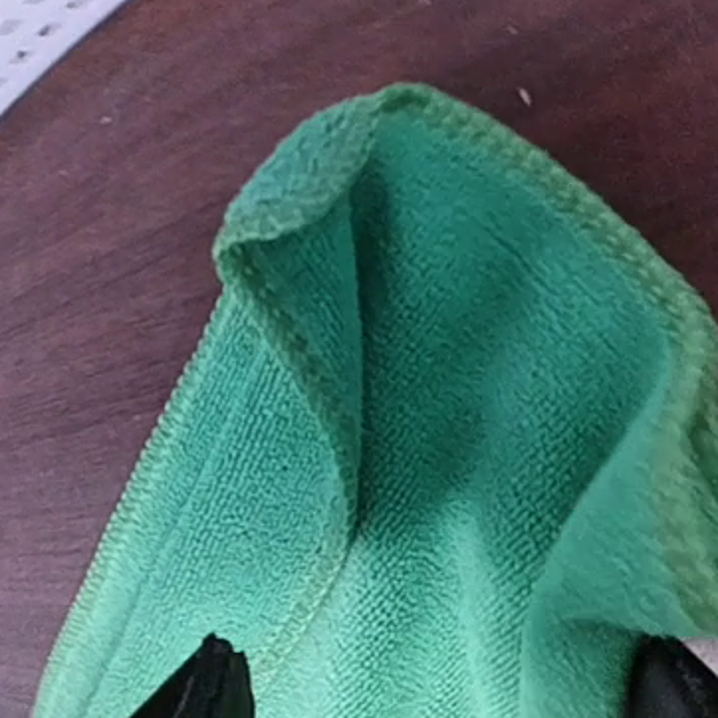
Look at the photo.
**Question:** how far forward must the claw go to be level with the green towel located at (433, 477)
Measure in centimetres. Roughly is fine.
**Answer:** 3 centimetres in the pointing direction.

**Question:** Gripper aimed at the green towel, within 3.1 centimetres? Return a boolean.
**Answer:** True

